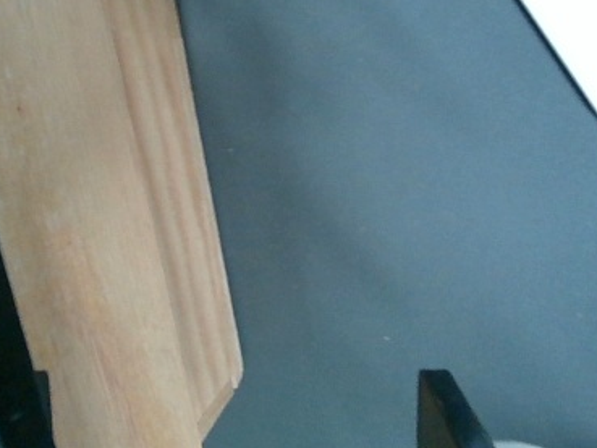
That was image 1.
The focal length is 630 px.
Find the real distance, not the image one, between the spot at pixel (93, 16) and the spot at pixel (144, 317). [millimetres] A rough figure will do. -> 98 millimetres
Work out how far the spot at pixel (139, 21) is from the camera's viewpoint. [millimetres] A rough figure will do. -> 328 millimetres
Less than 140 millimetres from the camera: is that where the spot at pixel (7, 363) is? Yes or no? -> yes
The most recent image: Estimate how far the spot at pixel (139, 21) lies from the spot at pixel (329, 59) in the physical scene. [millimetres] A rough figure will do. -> 108 millimetres
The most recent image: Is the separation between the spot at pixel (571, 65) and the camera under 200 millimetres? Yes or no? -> no
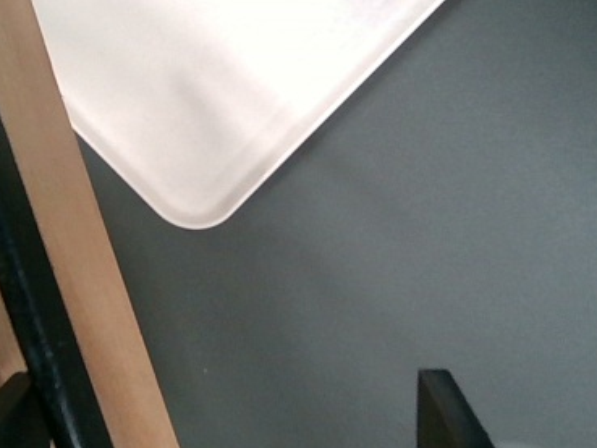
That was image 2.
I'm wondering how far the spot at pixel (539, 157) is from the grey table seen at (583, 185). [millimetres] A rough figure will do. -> 30 millimetres
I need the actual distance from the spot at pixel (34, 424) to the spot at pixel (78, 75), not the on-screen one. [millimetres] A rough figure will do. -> 306 millimetres
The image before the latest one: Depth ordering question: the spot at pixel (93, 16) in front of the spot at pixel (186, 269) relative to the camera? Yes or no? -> yes
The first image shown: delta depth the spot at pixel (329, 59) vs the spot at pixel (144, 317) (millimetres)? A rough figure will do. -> 144 millimetres
